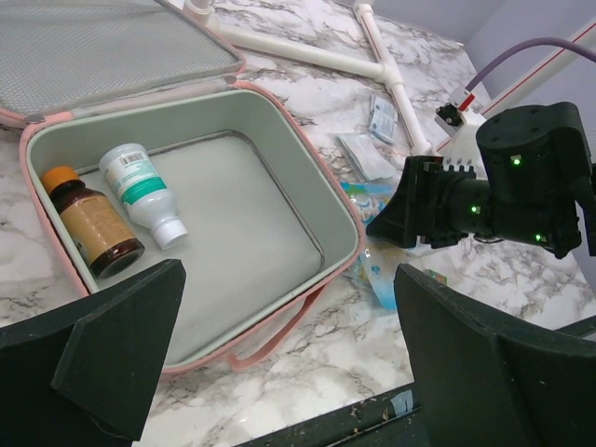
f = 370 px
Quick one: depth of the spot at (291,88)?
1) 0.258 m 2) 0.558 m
2
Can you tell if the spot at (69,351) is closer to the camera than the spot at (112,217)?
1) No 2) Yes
2
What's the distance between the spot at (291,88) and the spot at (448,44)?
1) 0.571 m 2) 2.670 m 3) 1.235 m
1
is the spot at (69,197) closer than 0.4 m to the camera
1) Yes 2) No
1
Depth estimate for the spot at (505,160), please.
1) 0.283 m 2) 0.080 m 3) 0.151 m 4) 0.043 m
1
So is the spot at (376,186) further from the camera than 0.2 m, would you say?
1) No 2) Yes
2
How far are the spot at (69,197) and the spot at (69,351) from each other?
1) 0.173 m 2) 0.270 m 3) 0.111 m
2
